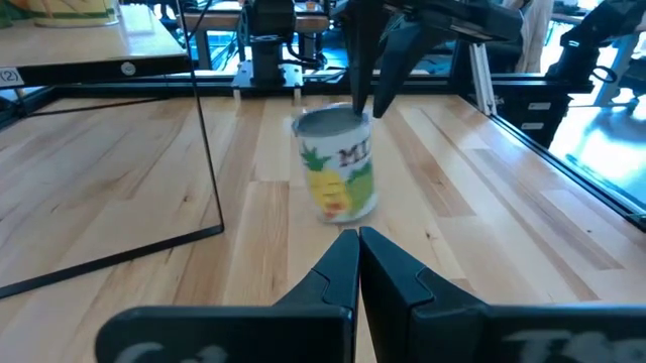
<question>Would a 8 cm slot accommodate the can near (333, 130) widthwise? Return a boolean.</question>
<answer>True</answer>
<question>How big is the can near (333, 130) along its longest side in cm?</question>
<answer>I make the can near (333, 130) about 9.9 cm.</answer>
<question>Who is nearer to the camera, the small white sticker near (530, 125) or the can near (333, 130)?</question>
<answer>The nearer one is the can.</answer>
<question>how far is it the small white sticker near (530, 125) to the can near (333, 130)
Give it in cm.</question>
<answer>Somewhere around 58.0 cm.</answer>
